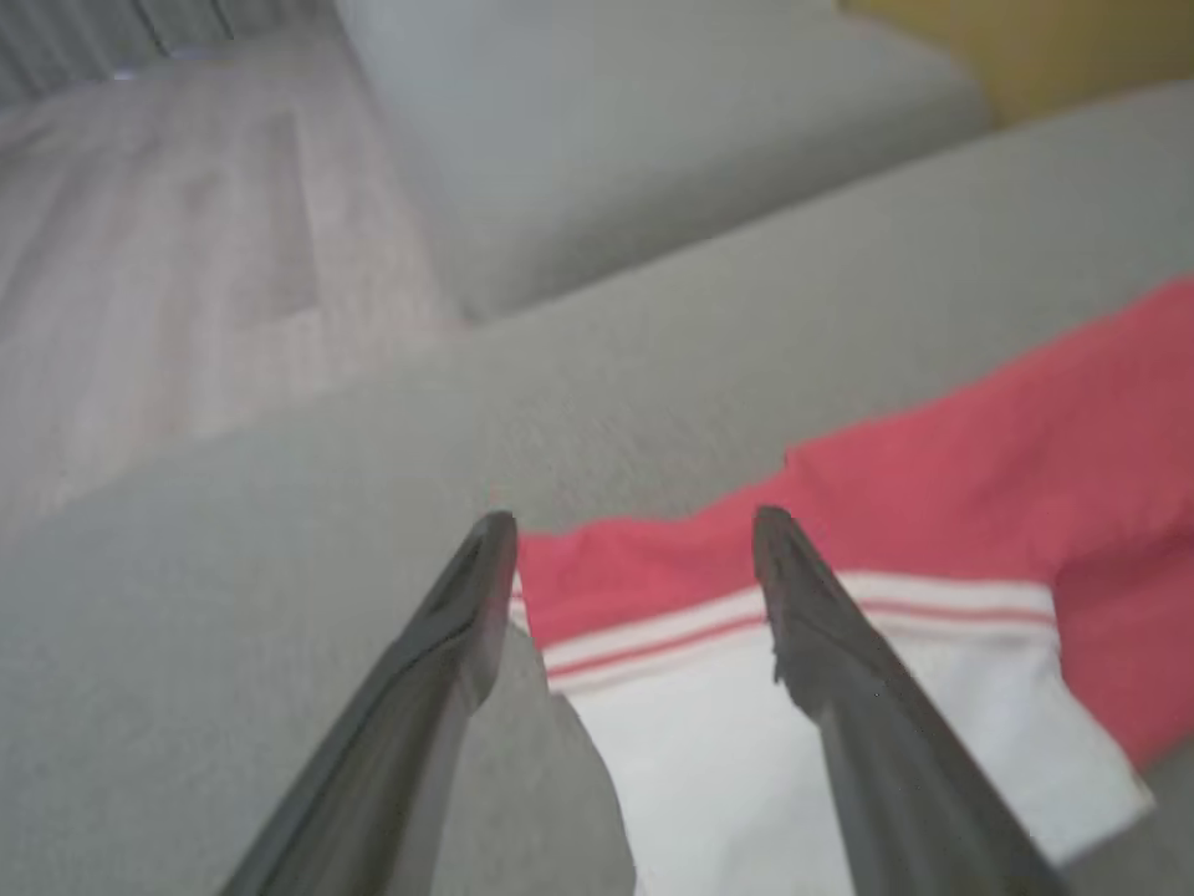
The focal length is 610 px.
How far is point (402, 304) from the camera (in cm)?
107.1
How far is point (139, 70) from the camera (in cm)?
252.3
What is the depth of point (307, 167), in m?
1.534
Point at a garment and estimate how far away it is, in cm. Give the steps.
Pixel: (1159, 487)
Edges: (955, 394), (1125, 824)
Apparent size = √((1125 − 955)² + (824 − 394)²) = 462 px
Real size ≈ 14.7 cm
Depth = focal length × real size / apparent size = 610 × 14.7 / 462 = 19.4 cm
